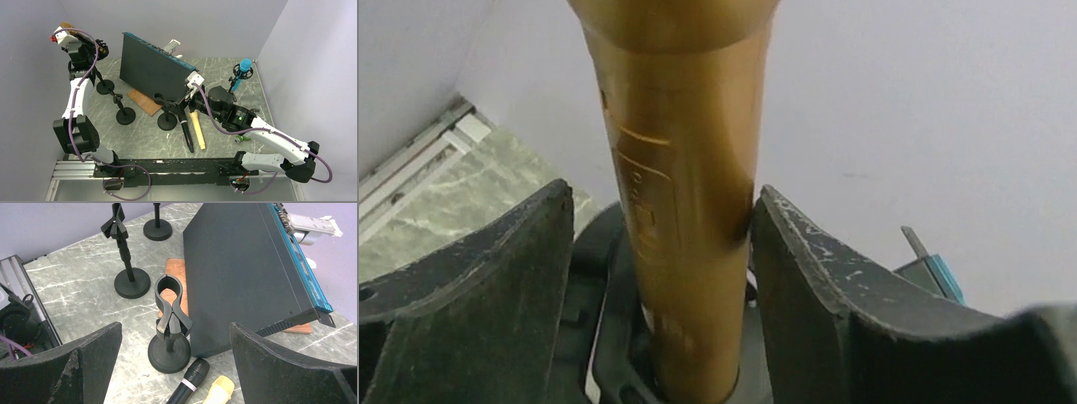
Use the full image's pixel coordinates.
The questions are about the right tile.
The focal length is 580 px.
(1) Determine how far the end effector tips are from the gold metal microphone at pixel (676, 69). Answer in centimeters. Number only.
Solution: 5.9
